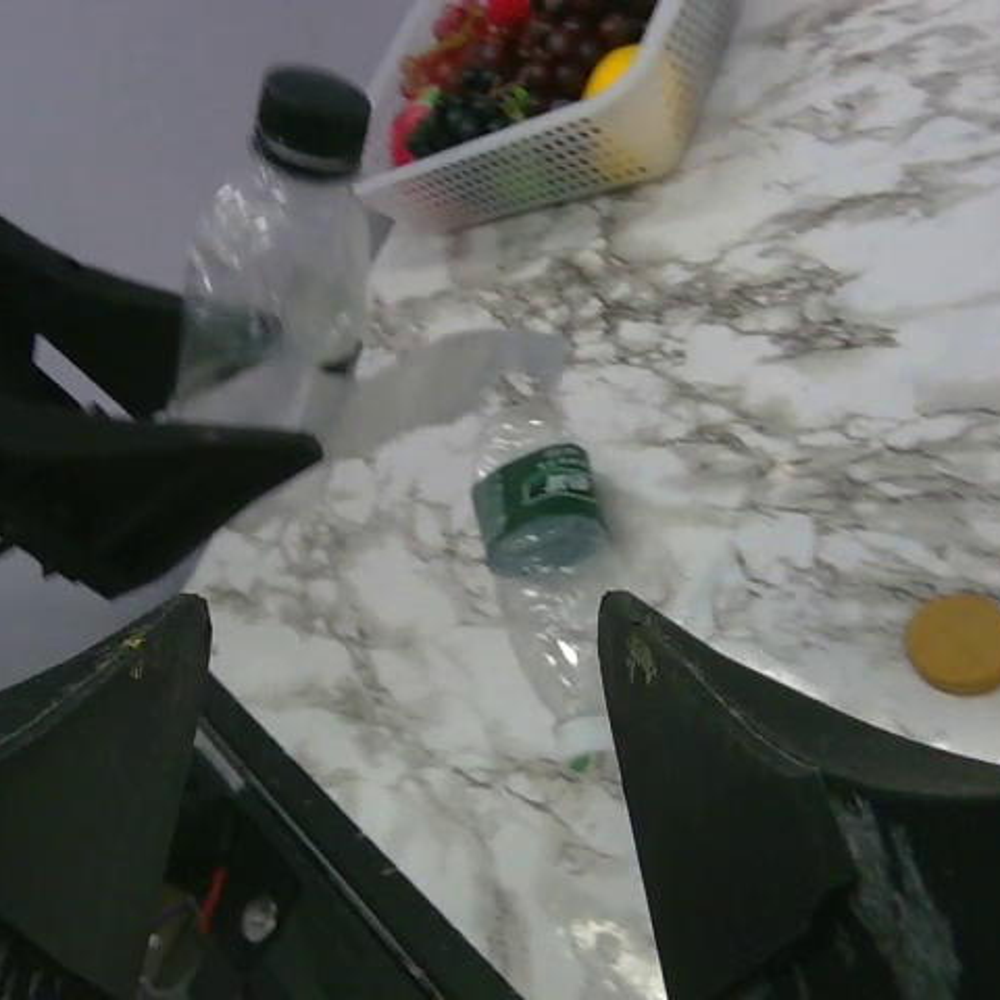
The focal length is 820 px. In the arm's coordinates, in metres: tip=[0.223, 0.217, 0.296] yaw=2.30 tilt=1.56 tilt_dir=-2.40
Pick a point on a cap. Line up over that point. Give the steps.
Cap: at (311, 130)
Spot straight below the gripper: (890, 894)
Error right in the picture ≈ -0.003 m
Error up in the picture ≈ 0.130 m
Picture right, in the arm's axes = (cos(yaw), sin(yaw)) = (cos(2.30), sin(2.30)) = (-0.666, 0.746)
Picture up, in the arm's axes = (-sin(yaw), cos(yaw)) = (-0.746, -0.666)
Move = error right * picture right + error up * picture up = -0.003 * (-0.666, 0.746) + 0.130 * (-0.746, -0.666) = (-0.095, -0.089) m
New position = tip + move = (0.223, 0.217) + (-0.095, -0.089) = (0.128, 0.128) m
Distance to move = sqrt((-0.095)^2 + (-0.089)^2) = 0.130 m
Lined up to begin with (within 0.02 m)? 0.130 >= 0.02, so no
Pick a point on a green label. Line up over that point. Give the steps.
Green label: at (542, 484)
Spot straight below the gripper: (890, 894)
Error right in the picture ≈ -0.098 m
Error up in the picture ≈ 0.225 m
Picture right, in the arm's axes = (cos(yaw), sin(yaw)) = (cos(2.30), sin(2.30)) = (-0.666, 0.746)
Picture up, in the arm's axes = (-sin(yaw), cos(yaw)) = (-0.746, -0.666)
Move = error right * picture right + error up * picture up = -0.098 * (-0.666, 0.746) + 0.225 * (-0.746, -0.666) = (-0.103, -0.223) m
New position = tip + move = (0.223, 0.217) + (-0.103, -0.223) = (0.120, -0.006) m
Distance to move = sqrt((-0.103)^2 + (-0.223)^2) = 0.246 m
Lined up to begin with (within 0.02 m)? 0.246 >= 0.02, so no
